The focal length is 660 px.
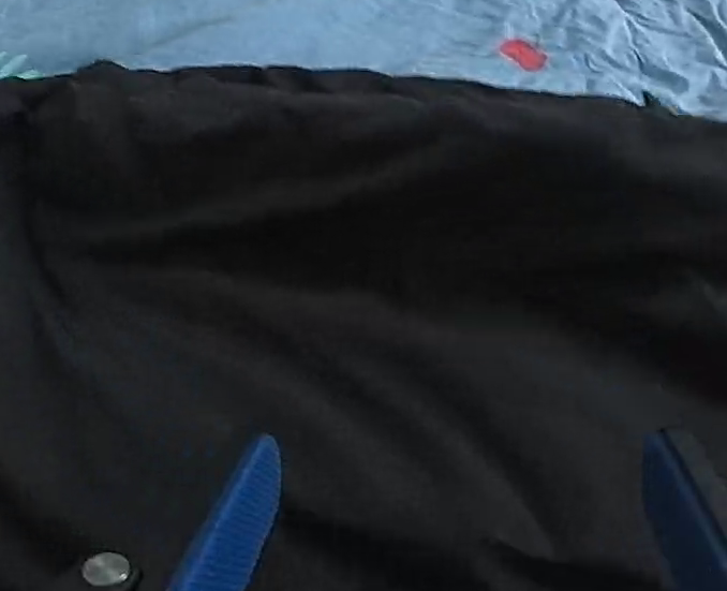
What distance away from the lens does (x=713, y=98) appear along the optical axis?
0.571 meters

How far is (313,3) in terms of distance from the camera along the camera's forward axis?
48.4 centimetres

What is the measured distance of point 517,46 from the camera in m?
0.526

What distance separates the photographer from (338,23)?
478mm

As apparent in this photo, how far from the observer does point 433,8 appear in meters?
0.524

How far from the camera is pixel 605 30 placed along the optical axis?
57.8 centimetres

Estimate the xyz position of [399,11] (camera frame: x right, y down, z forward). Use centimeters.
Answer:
(2.5, -23.3, 50.8)

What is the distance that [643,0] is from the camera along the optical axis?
2.156ft

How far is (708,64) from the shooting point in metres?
0.604

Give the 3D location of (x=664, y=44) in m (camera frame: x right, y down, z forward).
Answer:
(0.313, -0.267, 0.609)

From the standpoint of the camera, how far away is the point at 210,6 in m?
0.447
